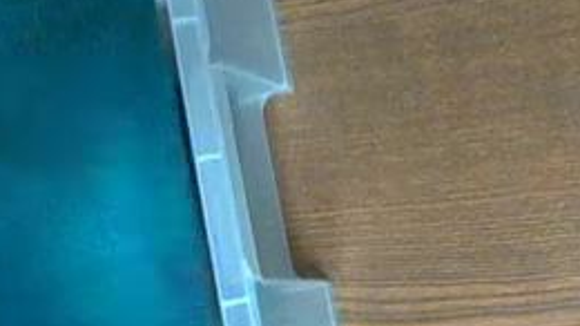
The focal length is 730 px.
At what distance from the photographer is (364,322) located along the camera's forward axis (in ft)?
1.228

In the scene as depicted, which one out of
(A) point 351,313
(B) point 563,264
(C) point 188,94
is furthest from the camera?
(A) point 351,313

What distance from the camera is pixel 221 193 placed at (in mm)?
263

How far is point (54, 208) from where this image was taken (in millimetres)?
294

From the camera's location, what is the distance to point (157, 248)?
0.284 m

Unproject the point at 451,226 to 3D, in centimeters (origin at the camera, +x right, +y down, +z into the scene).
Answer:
(8.3, 3.2, 36.2)

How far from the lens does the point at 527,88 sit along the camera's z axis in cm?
35.3

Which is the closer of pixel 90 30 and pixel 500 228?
pixel 90 30

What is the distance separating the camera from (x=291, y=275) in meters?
0.385

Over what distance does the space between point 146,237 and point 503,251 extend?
173 millimetres

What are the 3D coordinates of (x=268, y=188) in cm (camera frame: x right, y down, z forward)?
(-1.0, 1.4, 39.5)

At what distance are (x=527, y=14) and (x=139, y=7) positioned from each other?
0.188m

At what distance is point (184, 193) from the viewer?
290mm

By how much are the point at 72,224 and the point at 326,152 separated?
146mm

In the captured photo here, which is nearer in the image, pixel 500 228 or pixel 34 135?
pixel 34 135

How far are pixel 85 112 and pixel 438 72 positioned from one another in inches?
6.88

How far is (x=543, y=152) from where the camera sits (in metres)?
0.347

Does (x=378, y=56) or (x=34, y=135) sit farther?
(x=378, y=56)

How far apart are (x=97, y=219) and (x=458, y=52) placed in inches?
7.67

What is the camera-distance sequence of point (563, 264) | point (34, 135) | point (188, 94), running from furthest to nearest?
point (563, 264) → point (34, 135) → point (188, 94)

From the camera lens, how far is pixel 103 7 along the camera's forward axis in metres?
0.304

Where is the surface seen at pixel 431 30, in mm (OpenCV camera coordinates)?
(75, -70, 374)

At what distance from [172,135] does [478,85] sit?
160mm
